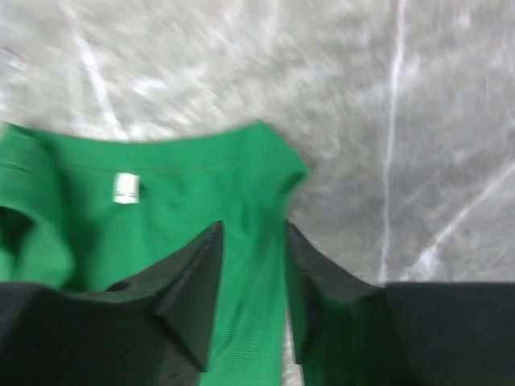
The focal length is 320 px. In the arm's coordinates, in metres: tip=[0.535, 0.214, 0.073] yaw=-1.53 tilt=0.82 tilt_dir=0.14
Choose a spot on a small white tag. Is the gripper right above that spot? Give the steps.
Small white tag: pixel (125, 189)
Spot straight below the gripper: (263, 216)
Gap right in the picture ≈ -0.085 m
Gap up in the picture ≈ 0.017 m
Picture right, in the arm's axes = (cos(yaw), sin(yaw)) = (cos(-1.53), sin(-1.53)) = (0.041, -0.999)
Picture up, in the arm's axes = (-sin(yaw), cos(yaw)) = (0.999, 0.041)
Move = gap right × picture right + gap up × picture up = -0.085 × (0.041, -0.999) + 0.017 × (0.999, 0.041) = (0.013, 0.086) m
Goal = tip + move = (0.535, 0.214) + (0.013, 0.086) = (0.548, 0.300) m
Length of the move = √(0.013² + 0.086²) = 0.087 m
Lined up (within 0.02 m)? 0.087 ≥ 0.02, so no
